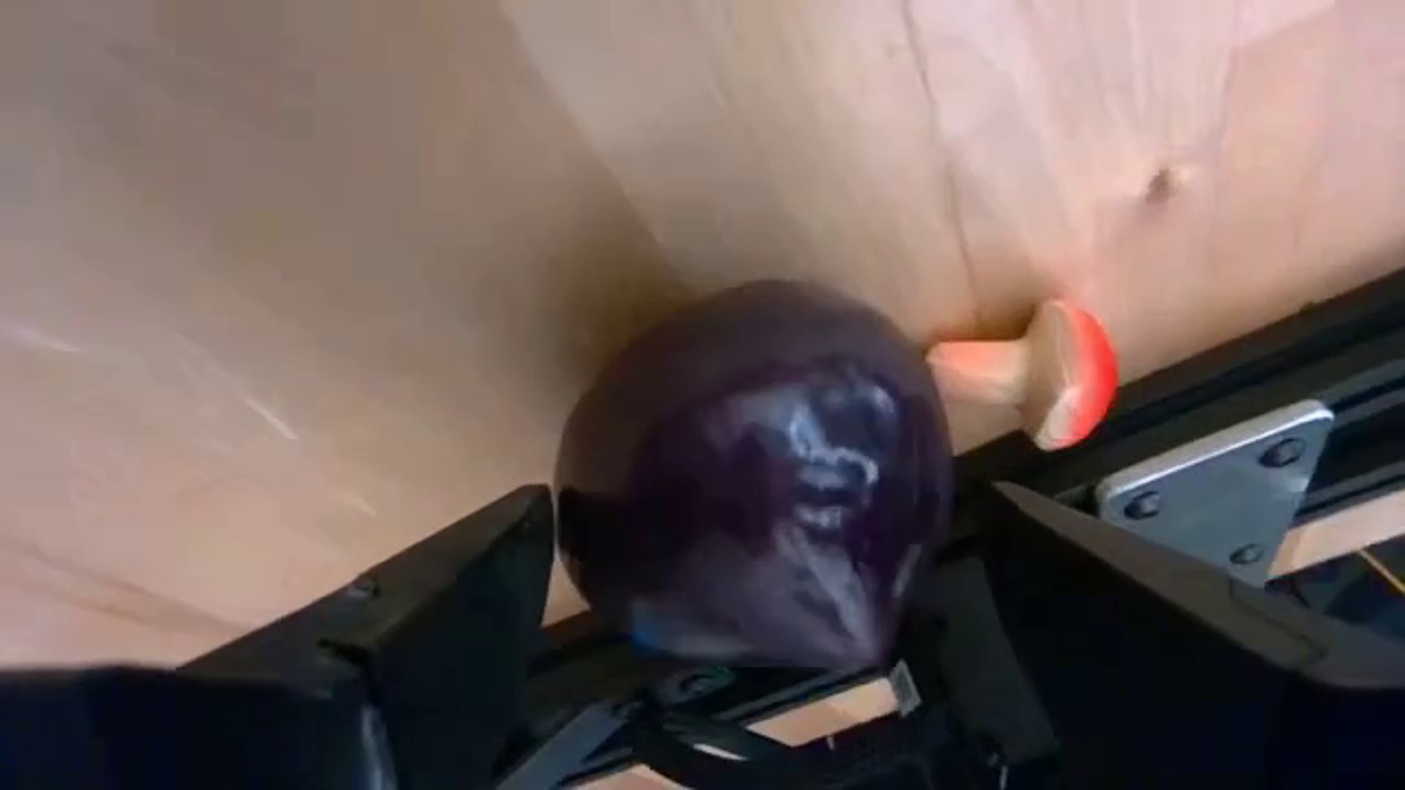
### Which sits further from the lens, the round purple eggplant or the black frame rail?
the black frame rail

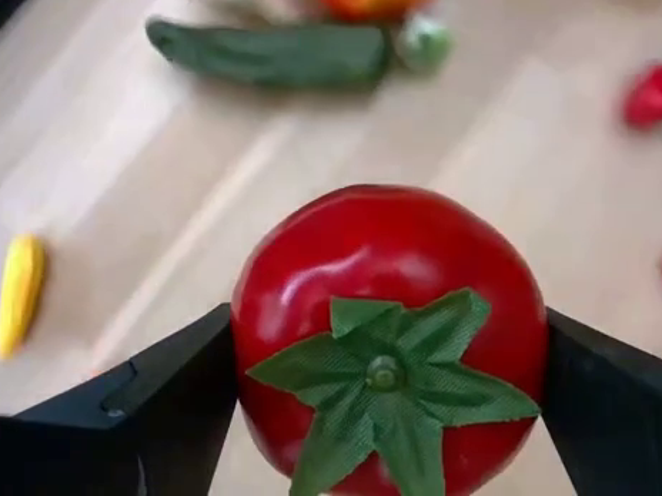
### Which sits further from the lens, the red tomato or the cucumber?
the cucumber

